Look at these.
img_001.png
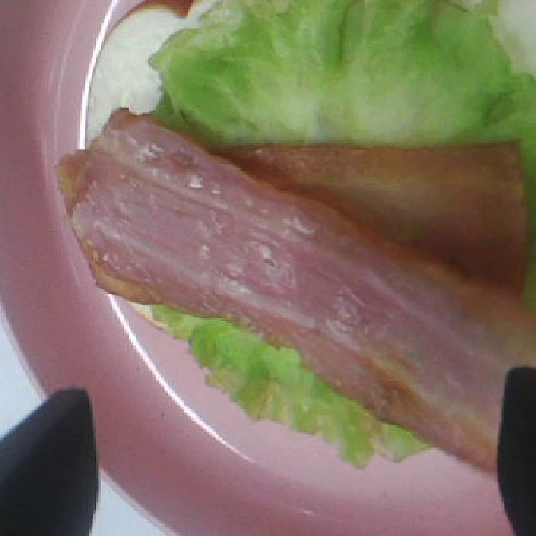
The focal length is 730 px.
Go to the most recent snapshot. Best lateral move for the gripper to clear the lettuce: left.
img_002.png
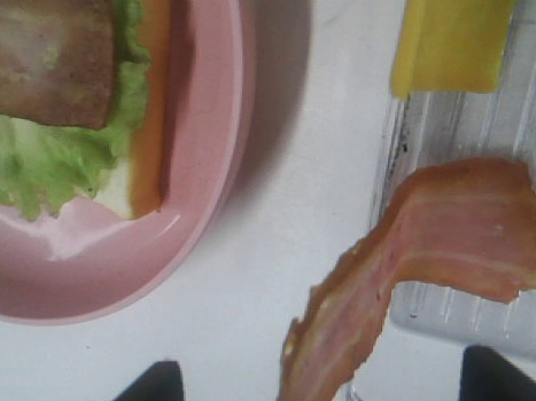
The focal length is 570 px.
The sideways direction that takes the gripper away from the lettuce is right.
